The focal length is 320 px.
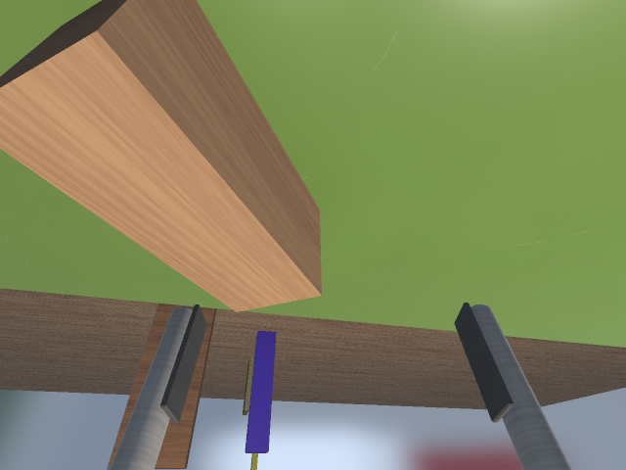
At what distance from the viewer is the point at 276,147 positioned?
0.442 ft

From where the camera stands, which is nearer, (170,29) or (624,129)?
(170,29)

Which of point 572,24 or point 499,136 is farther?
point 499,136

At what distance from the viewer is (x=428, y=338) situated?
238.0cm

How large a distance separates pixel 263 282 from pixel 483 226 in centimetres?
13.5

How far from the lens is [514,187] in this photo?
16.4 cm

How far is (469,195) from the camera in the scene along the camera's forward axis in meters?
0.168

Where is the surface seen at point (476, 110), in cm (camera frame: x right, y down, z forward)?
(6.6, -5.0, 12.9)

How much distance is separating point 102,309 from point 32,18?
2.263 meters

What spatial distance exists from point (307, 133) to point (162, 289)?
0.179 meters

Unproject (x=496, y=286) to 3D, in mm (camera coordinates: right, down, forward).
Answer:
(141, 40, 247)

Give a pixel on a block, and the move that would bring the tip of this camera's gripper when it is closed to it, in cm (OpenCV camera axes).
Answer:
[166, 149], offset (-4.3, -5.2, -4.3)

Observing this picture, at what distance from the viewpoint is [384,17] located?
103 millimetres

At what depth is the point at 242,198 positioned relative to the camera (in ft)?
0.315

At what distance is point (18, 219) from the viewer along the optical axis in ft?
0.593

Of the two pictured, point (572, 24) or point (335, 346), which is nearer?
point (572, 24)

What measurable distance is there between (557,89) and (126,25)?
0.474 feet

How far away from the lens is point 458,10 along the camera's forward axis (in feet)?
0.334
